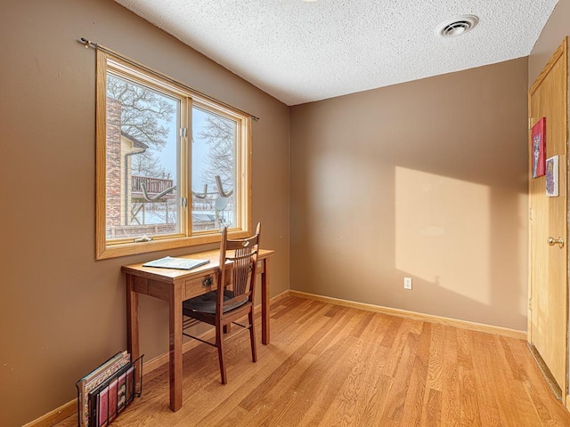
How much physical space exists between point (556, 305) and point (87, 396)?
112 inches

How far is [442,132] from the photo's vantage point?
2.90 metres

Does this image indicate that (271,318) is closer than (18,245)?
No

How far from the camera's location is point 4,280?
1411 mm

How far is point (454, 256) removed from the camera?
9.40 ft

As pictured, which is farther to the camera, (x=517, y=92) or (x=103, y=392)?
(x=517, y=92)

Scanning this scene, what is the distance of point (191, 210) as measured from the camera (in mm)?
2486

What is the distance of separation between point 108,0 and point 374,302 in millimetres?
3498

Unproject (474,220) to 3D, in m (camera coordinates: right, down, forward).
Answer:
(1.81, 0.06, 2.77)

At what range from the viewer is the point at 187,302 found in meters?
2.09

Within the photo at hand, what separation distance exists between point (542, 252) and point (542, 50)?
152 cm

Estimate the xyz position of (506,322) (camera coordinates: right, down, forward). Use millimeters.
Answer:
(2028, 1000, 2660)

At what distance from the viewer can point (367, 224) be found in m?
3.33

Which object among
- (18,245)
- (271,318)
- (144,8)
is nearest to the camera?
(18,245)

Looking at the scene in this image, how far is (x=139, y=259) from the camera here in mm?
2033

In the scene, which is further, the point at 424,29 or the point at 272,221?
the point at 272,221

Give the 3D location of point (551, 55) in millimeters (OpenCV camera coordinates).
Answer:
(1810, -1073, 1971)

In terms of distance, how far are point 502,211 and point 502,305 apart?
0.87 m

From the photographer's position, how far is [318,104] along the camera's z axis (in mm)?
3617

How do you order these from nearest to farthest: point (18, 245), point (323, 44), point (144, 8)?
point (18, 245) < point (144, 8) < point (323, 44)

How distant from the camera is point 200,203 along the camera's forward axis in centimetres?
262

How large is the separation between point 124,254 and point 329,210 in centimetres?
232

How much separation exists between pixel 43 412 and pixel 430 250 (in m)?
3.20
